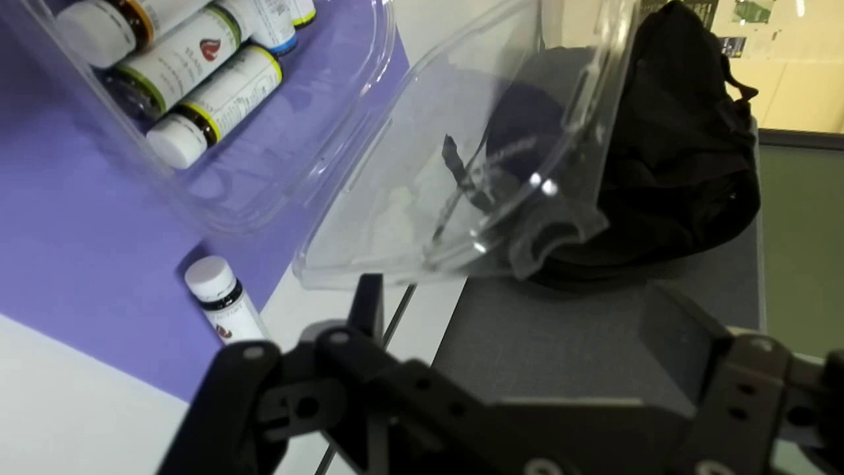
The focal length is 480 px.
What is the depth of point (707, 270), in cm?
69.3
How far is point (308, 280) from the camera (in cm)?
36.5
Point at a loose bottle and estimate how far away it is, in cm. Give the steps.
Position in the image: (227, 300)
Endpoints: (205, 315), (245, 291)
Size in the image = sqrt((245 - 205)^2 + (315 - 291)^2) = 47 px
Physical size: about 2.4 cm
Distance from the camera = focal length * physical size / size in the image = 480 * 2.4 / 47 = 24.5 cm
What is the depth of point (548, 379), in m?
0.665
